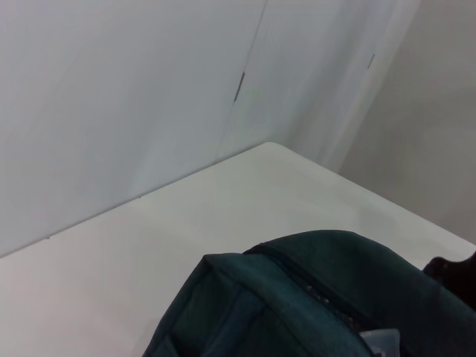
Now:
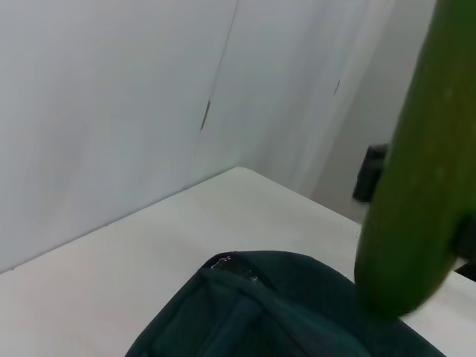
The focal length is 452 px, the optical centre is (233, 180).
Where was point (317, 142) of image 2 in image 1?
[348, 118]
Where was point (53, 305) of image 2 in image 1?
[87, 275]
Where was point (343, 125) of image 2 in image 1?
[374, 101]
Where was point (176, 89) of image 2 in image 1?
[211, 59]
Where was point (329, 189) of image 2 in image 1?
[358, 167]
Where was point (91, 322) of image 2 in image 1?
[125, 293]
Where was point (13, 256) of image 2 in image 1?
[48, 225]
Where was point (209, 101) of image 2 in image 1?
[243, 72]
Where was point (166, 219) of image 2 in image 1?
[198, 193]
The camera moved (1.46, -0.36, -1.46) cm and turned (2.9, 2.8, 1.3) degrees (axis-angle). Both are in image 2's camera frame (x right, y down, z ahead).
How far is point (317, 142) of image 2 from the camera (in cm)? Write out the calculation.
Same point in image 1: (348, 118)
Lens distortion: small
With the camera's turn undone = (348, 118) rotated by (-2.9, -2.8, -1.3) degrees = (323, 139)
Disparity in x = 323 - 317 = 6 px, too small to triangulate
Depth: about 148.4 cm
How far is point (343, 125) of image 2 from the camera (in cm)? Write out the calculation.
Same point in image 1: (374, 101)
Lens distortion: small
With the camera's turn undone = (374, 101) rotated by (-2.9, -2.8, -1.3) degrees = (348, 122)
Disparity in x = 348 - 343 = 5 px, too small to triangulate
Depth: about 178.1 cm
